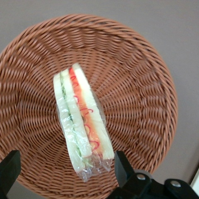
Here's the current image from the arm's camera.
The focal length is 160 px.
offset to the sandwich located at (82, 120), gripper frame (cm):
right by 1; up by 2; forward by 3
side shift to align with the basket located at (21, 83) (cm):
left by 9
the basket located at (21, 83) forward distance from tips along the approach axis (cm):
12
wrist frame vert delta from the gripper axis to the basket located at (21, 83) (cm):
up by 6
